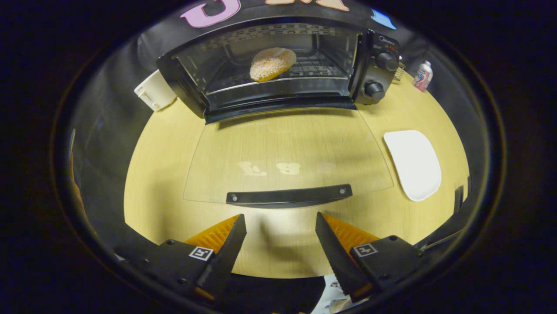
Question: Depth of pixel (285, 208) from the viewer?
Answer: Roughly 16.9cm from the viewpoint.

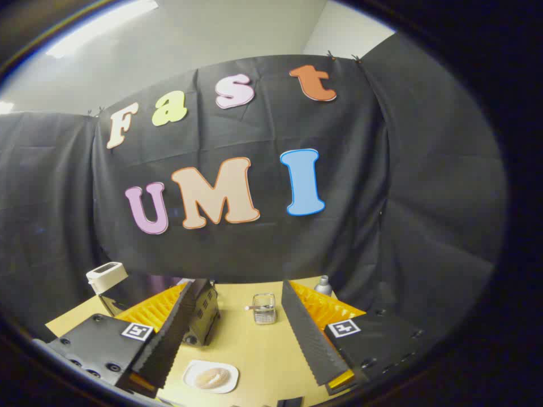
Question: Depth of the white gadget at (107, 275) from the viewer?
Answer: Roughly 52.6cm from the viewpoint.

